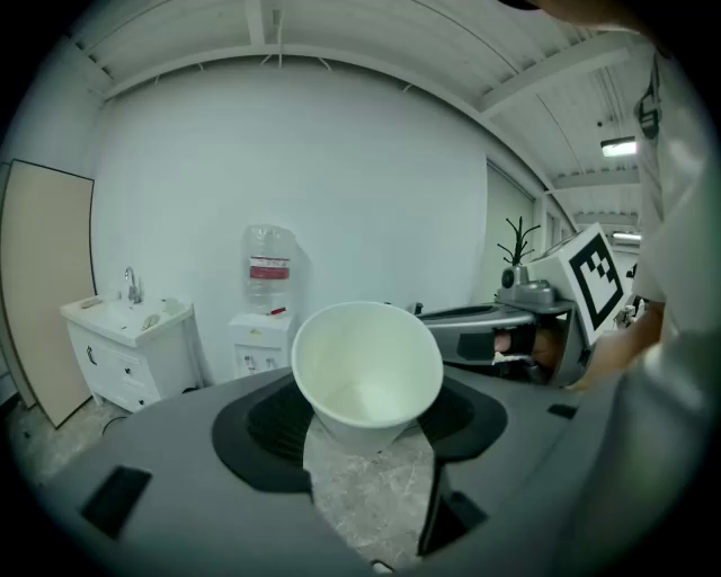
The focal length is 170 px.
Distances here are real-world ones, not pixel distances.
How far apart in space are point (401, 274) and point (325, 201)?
2.251 feet

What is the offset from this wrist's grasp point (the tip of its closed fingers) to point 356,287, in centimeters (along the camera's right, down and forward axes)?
(-4.1, -4.6, 97.2)

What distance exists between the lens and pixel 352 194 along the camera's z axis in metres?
0.975

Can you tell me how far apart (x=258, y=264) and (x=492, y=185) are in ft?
6.899

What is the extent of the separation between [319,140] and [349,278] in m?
0.915

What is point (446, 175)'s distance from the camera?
1.120 m

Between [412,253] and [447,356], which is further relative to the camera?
[412,253]

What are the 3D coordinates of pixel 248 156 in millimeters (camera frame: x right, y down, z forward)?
(-687, -795, 766)

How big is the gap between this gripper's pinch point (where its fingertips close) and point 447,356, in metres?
0.055

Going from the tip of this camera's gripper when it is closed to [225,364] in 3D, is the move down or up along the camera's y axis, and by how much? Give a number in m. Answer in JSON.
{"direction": "down", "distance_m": 0.484}

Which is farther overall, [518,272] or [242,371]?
[242,371]

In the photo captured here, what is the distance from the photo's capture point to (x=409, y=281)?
3.859ft

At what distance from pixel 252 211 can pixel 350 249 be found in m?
0.630

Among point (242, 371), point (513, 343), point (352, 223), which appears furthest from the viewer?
point (352, 223)

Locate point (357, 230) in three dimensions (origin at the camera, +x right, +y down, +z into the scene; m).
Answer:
(-0.025, -0.350, 1.023)

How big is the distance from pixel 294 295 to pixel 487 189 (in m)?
1.878

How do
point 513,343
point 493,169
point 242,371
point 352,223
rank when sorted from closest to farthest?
point 513,343 → point 242,371 → point 352,223 → point 493,169

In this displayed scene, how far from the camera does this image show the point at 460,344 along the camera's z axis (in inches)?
4.18

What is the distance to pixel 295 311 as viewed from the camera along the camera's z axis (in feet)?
3.266

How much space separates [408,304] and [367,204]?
0.743 metres

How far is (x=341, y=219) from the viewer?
98.6cm

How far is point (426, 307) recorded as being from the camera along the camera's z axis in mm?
1258

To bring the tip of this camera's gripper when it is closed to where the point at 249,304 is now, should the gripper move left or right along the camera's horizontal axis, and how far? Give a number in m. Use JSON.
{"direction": "left", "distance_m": 0.545}

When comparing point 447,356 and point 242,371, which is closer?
point 447,356

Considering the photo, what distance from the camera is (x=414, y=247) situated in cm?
114.4

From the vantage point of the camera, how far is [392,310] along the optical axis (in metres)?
0.087

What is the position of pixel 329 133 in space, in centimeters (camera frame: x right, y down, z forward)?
(-20.6, -98.2, 86.0)
